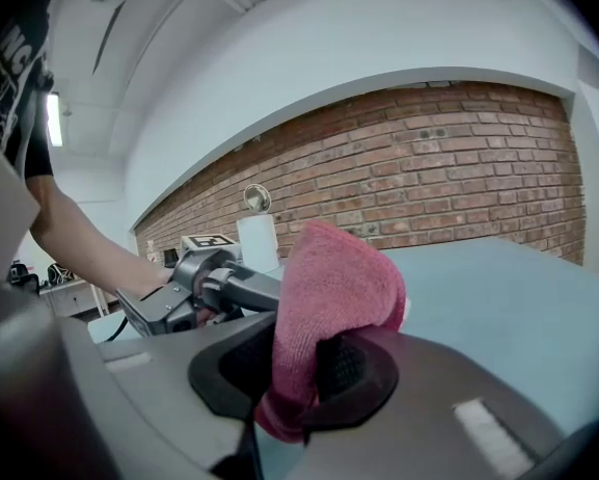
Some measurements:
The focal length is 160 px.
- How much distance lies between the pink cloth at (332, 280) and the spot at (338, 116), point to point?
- Just about 76.7cm.
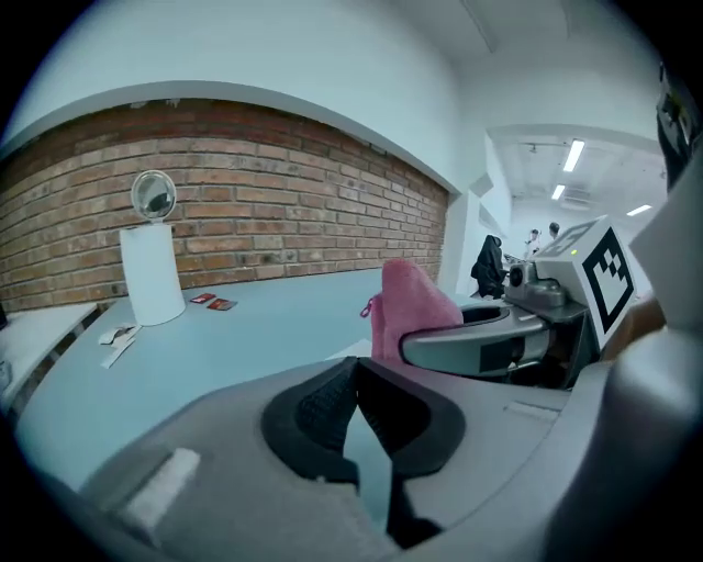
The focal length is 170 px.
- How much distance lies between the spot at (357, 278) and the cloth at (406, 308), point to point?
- Just about 61.1cm.
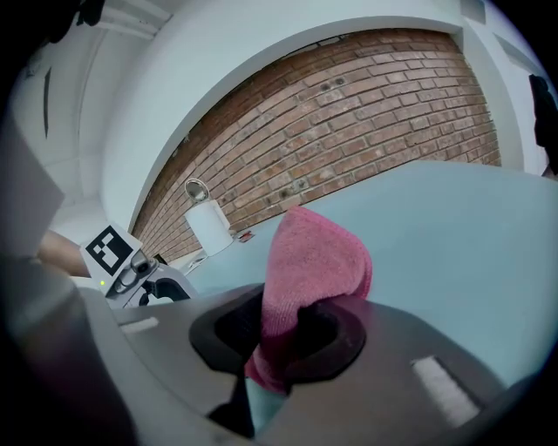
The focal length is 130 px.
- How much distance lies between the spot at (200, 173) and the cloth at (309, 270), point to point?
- Just about 85.5cm.
